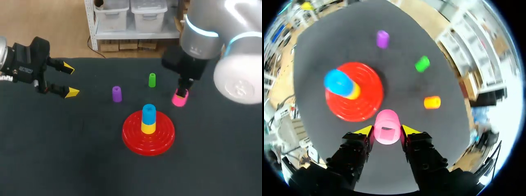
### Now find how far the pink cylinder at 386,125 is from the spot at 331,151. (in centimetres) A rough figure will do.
28 centimetres

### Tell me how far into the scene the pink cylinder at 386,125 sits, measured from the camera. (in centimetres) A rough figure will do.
12 centimetres

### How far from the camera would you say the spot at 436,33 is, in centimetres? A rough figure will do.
128 centimetres

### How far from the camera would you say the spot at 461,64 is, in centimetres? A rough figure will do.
115 centimetres

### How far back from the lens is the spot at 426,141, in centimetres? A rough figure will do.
8 centimetres

